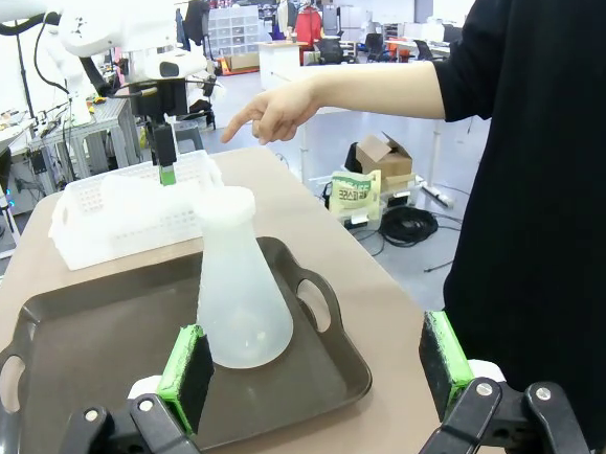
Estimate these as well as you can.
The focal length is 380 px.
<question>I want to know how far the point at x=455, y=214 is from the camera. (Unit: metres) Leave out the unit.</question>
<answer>2.298</answer>
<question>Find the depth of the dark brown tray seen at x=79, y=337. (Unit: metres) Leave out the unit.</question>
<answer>0.398</answer>
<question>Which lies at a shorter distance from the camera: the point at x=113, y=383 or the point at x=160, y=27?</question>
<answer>point at x=113, y=383</answer>
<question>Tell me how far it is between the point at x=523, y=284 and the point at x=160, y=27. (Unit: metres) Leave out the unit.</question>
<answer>0.549</answer>
